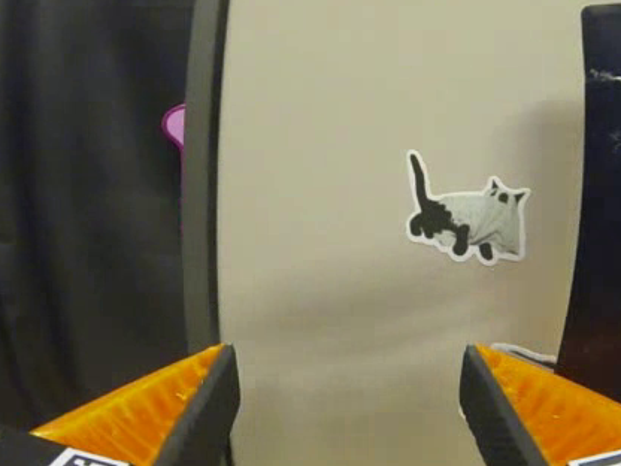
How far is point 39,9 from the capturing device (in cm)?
50.1

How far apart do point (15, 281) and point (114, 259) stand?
0.148 m

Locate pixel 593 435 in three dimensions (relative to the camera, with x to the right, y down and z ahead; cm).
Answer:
(6.3, 5.8, 8.8)

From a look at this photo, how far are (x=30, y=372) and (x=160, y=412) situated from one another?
600 millimetres

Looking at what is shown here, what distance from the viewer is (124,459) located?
0.089 m

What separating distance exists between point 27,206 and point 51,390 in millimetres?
300

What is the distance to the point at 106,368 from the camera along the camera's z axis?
64.8cm

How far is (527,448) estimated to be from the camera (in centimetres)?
8.8

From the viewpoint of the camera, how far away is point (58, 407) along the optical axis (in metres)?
0.594

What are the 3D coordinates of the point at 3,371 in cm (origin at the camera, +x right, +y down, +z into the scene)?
(-40.7, 23.1, 52.0)

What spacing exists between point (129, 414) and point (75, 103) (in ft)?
1.842

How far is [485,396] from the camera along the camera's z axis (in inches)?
4.71

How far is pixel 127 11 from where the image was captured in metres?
0.521

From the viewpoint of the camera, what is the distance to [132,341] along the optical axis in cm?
64.3

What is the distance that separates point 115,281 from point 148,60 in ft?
1.099

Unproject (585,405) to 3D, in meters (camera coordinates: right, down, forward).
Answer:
(0.067, 0.054, 0.101)

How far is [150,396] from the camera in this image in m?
0.119

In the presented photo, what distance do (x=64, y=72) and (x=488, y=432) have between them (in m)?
0.631
